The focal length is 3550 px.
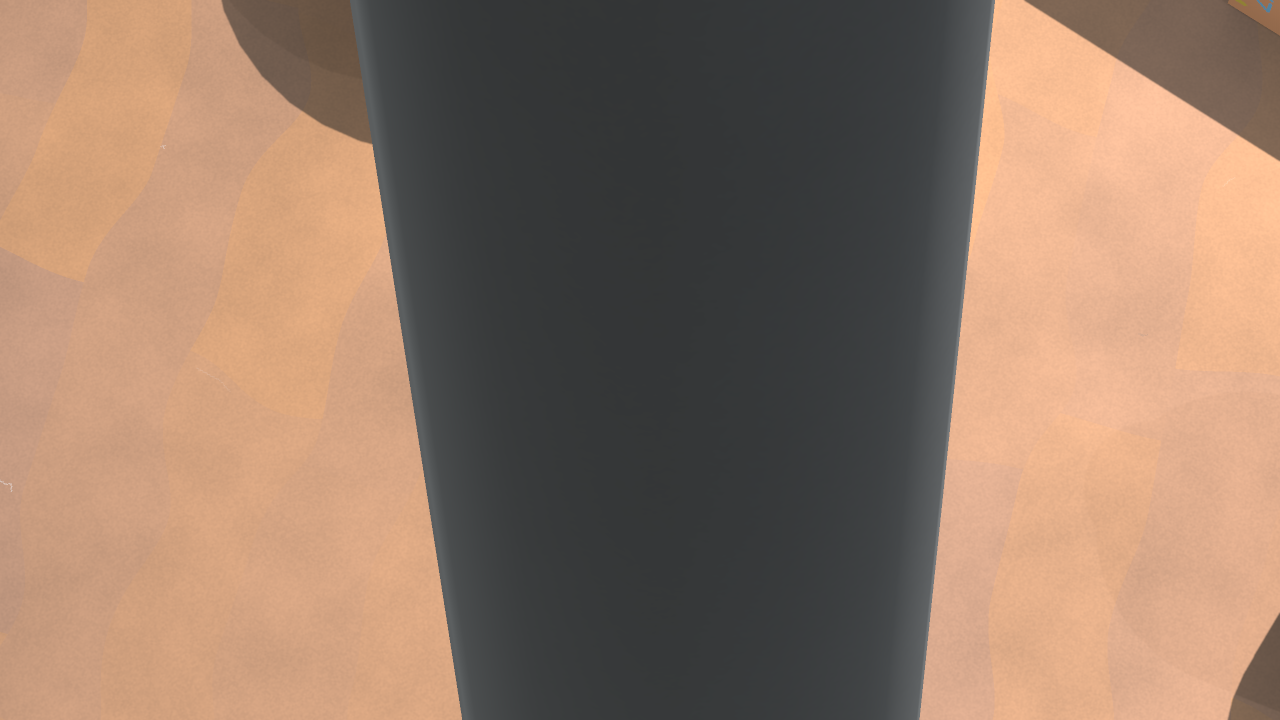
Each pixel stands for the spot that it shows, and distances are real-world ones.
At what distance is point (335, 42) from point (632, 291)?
67.1cm

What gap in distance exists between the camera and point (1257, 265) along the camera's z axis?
88.3 cm

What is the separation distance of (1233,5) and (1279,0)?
0.02 metres

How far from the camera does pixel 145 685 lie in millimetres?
843

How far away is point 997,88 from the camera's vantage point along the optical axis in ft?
2.96

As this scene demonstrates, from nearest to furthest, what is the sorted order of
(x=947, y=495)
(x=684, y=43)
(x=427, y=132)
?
1. (x=684, y=43)
2. (x=427, y=132)
3. (x=947, y=495)

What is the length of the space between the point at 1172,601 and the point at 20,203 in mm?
301

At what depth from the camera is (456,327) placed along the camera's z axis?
0.854 feet

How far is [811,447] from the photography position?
26.5cm

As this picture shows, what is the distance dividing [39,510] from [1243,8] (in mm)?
328

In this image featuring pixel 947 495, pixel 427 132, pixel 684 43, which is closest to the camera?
pixel 684 43

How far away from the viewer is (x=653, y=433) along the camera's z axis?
0.849 feet

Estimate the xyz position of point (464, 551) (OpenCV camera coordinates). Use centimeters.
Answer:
(-1.5, 1.6, 29.6)

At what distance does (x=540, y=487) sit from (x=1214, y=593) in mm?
600

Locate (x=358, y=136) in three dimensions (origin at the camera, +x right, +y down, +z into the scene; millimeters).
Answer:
(-71, -56, 895)

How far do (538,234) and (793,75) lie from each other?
0.03 meters

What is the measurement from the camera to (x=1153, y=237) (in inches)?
34.88

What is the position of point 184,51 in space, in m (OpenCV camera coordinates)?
(-0.116, -0.078, 0.903)

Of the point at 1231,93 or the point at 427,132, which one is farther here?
the point at 1231,93

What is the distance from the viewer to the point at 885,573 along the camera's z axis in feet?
0.96

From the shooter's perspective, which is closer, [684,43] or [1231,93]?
[684,43]

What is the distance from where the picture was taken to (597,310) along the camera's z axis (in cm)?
24.5
